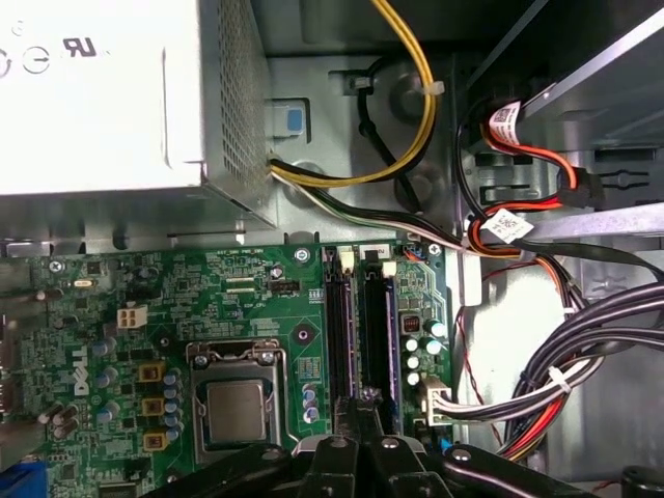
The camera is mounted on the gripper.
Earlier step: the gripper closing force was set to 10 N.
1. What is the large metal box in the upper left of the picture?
It is the computer's power supply.
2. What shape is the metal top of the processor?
Roughly square
3. So how far away from us is the CPU socket seen at 237,406 in this picture? Give it in inches. Round it.
9
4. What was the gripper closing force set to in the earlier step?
10 N
5. Could you estimate how far the spot at pixel 116,458 is from the camera? Give it in inches. Round it.
9
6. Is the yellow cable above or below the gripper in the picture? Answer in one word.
Above
7. Along the viewing direction, how far away is the green motherboard seen at 260,301? Give it in inches. Round it.
9
